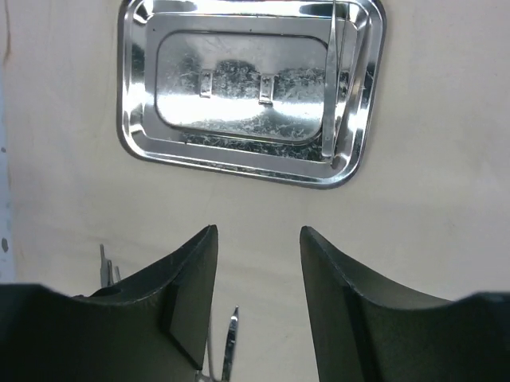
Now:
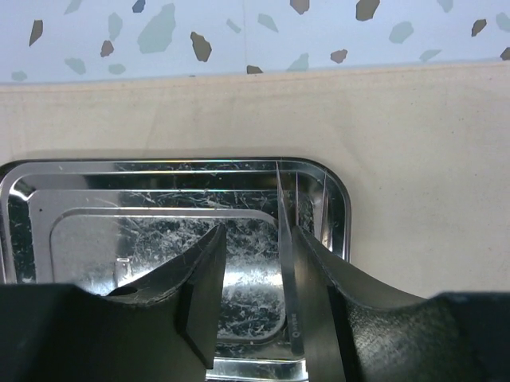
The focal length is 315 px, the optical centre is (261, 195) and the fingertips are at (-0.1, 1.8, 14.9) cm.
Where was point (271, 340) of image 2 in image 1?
[307, 142]
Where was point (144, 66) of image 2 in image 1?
out of view
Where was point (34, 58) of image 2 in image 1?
out of view
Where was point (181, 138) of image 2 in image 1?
out of view
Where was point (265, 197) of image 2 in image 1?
[321, 21]
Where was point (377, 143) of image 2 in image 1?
out of view
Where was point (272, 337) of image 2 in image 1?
[308, 140]
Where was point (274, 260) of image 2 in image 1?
[320, 86]
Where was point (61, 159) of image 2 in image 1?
out of view
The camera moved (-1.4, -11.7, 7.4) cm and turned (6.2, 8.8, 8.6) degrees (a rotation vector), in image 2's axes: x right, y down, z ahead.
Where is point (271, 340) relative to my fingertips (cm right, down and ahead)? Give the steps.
In image 1: (307, 142)
Lens distortion: small
Without the rotation = (307, 142) rotated by (-6.2, -8.8, -8.6) degrees = (252, 174)
Disparity in y = 174 − 340 = -166 px
Pixels from centre = 174 − 195 = -21 px
Depth = (focal length × move down − pixels from centre × move ahead) / disparity = (315 × (-11.7) − (-21) × 7.4) / (-166) = (-3685.5 − (-155.4)) / (-166) = -3530.1 / (-166) = 21.3 cm
Right of the camera = (x − centre x) × depth / focal length = (271 − 261) × 21.3 / 315 = 0.7 cm
Down from the camera = (y − centre y) × depth / focal length = (340 − 195) × 21.3 / 315 = 9.8 cm
Offset = (right, down, depth) − fingertips = (0.7, 9.8, 21.3) − (-0.1, 1.8, 14.9) = (0.8, 8.0, 6.4) cm
Is that point where the fingertips would close? no
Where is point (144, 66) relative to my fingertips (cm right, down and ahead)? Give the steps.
In image 1: out of view, so can't triangulate
Estimated depth ≈ 20.1 cm
Right of the camera ≈ -7.5 cm
Down from the camera ≈ -8.4 cm
Offset = (right, down, depth) − fingertips = (-7.5, -8.4, 20.1) − (-0.1, 1.8, 14.9) = (-7.4, -10.2, 5.2) cm
Is that point where the fingertips would close? no
